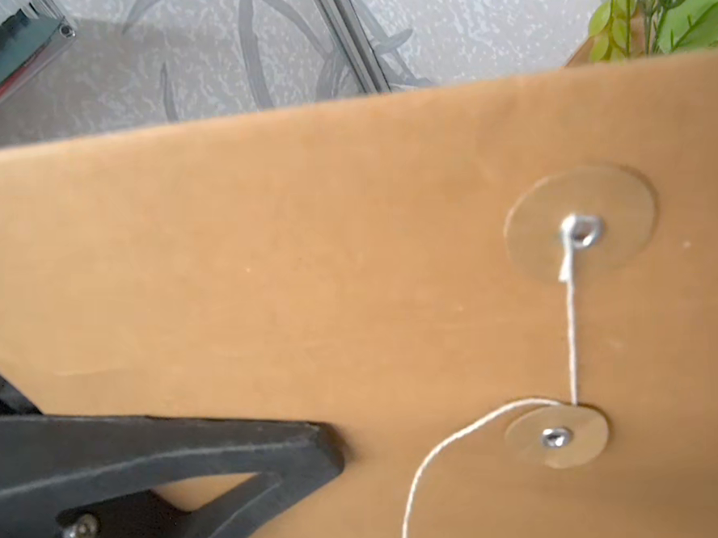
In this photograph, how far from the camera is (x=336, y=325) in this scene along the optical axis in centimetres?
10.6

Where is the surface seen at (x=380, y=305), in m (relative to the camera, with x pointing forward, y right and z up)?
(0.101, 0.004, -0.007)

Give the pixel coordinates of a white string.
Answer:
(408, 531)

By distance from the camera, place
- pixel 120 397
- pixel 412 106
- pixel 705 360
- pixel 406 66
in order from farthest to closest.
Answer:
pixel 406 66 > pixel 120 397 > pixel 705 360 > pixel 412 106

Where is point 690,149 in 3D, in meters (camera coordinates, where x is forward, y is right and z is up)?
(0.076, 0.048, 0.016)

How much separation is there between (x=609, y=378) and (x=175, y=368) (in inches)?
3.58

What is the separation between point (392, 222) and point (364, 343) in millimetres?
28

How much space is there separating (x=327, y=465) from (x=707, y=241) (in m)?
0.091

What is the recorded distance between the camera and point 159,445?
124mm

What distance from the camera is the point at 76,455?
0.124 metres

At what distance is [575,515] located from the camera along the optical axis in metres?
0.146

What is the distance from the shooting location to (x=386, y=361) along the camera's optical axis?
111 mm

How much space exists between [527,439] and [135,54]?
0.665 m

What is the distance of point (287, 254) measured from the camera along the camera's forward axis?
0.313ft

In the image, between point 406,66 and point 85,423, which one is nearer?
point 85,423

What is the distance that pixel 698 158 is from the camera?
77 millimetres

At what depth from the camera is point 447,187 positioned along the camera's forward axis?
84mm

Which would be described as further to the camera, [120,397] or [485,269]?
[120,397]
